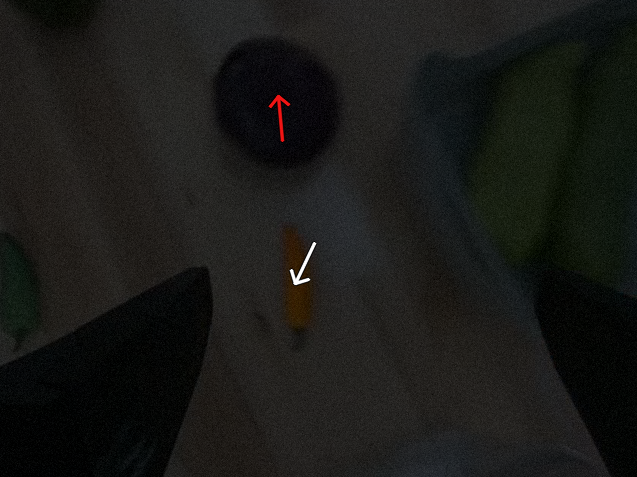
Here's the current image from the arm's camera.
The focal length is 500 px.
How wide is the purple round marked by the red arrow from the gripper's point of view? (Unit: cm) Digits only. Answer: 6.1
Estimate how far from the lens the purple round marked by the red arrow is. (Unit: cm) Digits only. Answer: 22.8
